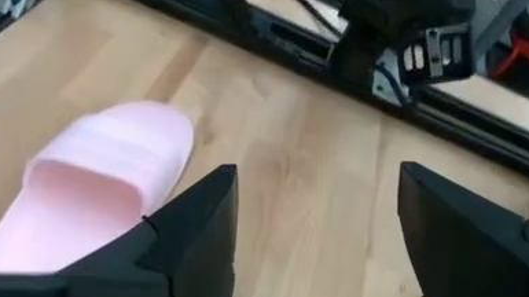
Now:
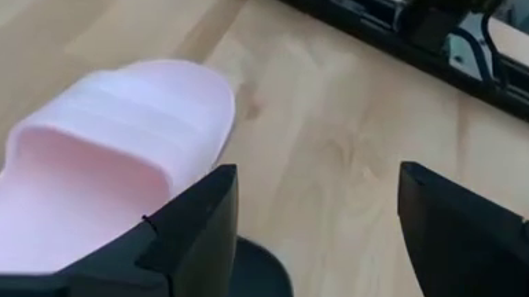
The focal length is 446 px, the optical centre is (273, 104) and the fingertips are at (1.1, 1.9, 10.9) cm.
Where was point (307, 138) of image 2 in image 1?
[251, 158]
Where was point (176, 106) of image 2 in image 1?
[147, 140]
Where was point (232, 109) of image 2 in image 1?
[192, 138]
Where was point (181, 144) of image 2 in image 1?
[153, 168]
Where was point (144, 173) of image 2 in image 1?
[124, 193]
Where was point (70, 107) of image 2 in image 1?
[69, 143]
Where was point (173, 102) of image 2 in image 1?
[145, 137]
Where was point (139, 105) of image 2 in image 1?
[120, 139]
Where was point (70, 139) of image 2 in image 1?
[70, 168]
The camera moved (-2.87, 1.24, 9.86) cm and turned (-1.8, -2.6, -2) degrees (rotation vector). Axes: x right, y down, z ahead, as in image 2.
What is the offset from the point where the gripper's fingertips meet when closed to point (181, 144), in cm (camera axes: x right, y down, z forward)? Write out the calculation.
Match in image 1: (153, 168)
Lens distortion: small, but there's too little parallax to triangulate reliably
Depth ≈ 24.2 cm
Right of the camera = (x − centre x) × depth / focal length = (181 − 273) × 24.2 / 446 = -5.0 cm
Down from the camera = (y − centre y) × depth / focal length = (144 − 104) × 24.2 / 446 = 2.2 cm
Offset = (right, down, depth) − fingertips = (-5.0, 2.2, 24.2) − (1.1, 1.9, 10.9) = (-6.1, 0.3, 13.3) cm
Between the fingers? no
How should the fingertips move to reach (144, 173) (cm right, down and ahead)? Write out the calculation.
Match in image 1: (124, 193)
Lens distortion: small
Without the rotation = (124, 193) rotated by (1.8, 2.6, 2) degrees = (144, 173)
Parallax in x = 144 − 144 = 0 px, too small to triangulate
Depth ≈ 22.3 cm
Right of the camera = (x − centre x) × depth / focal length = (144 − 273) × 22.3 / 446 = -6.5 cm
Down from the camera = (y − centre y) × depth / focal length = (173 − 104) × 22.3 / 446 = 3.5 cm
Offset = (right, down, depth) − fingertips = (-6.5, 3.5, 22.3) − (1.1, 1.9, 10.9) = (-7.6, 1.6, 11.4) cm
Between the fingers? no
